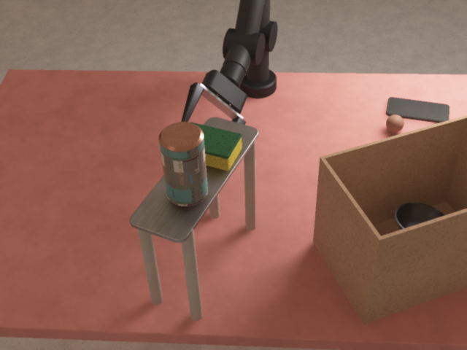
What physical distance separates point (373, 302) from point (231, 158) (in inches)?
13.25

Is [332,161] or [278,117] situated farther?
[278,117]

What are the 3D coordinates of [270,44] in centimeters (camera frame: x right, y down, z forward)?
(8.4, -29.6, 151.7)

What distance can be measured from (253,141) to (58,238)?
446 millimetres

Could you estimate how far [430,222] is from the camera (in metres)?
1.01

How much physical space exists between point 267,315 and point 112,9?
2641mm

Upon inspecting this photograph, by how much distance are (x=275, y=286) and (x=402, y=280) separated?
0.763 ft

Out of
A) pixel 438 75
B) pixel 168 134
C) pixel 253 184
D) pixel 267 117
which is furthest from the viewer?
pixel 438 75

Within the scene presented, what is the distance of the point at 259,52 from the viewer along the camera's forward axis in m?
1.45

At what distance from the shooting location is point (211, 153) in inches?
42.43

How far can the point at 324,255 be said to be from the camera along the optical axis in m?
1.24

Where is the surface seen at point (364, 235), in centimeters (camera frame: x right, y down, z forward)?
(20.4, 9.4, 103.8)

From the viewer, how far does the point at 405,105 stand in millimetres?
1564

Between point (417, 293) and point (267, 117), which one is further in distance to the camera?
point (267, 117)

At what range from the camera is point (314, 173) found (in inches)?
55.77

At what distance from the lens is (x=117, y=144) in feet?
4.94

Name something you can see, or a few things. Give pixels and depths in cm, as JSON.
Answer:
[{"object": "ball", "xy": [395, 123], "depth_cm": 147.9}]

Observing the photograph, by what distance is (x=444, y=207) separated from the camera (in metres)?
1.33
